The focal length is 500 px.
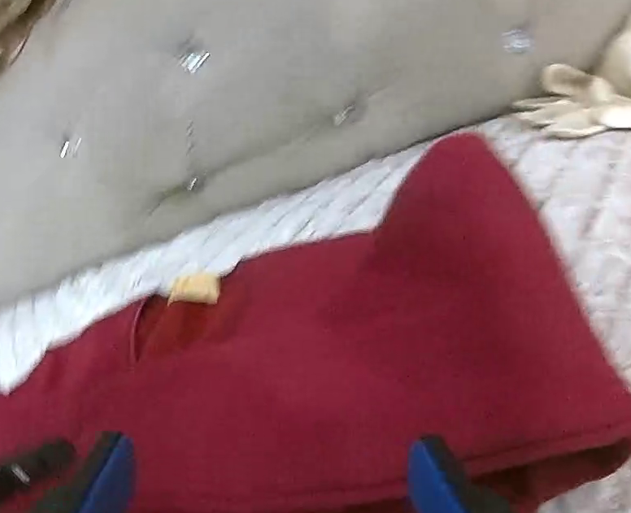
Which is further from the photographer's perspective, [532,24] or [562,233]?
[532,24]

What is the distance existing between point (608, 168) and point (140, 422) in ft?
1.037

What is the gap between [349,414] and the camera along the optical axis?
0.643 ft

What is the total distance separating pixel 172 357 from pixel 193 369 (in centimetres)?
2.5

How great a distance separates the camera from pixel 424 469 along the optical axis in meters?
0.101

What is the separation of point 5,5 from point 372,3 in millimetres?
314

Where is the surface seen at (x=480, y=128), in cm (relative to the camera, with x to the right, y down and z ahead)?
(13.3, -10.4, 37.7)

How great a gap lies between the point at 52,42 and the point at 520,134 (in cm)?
39.6

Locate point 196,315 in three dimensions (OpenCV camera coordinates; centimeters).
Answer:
(-7.9, 3.9, 32.4)

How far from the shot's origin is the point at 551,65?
0.347m

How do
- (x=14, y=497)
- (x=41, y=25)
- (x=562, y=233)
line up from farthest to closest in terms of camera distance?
1. (x=41, y=25)
2. (x=562, y=233)
3. (x=14, y=497)

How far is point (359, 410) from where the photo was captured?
195mm

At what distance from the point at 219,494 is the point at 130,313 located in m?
0.201

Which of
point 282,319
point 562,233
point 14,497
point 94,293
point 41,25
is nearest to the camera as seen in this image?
point 14,497

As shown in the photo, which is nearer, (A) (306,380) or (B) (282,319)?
(A) (306,380)

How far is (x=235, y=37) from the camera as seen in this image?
34.5 centimetres

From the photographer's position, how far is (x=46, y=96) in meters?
0.397

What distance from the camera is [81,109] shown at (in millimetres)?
396

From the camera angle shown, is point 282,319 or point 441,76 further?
point 441,76

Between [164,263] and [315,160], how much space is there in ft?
0.523

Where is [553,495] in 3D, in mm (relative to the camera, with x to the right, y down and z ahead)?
(88, 82, 149)

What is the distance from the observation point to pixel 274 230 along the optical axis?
0.381 meters

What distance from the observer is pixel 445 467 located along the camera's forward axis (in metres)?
0.095
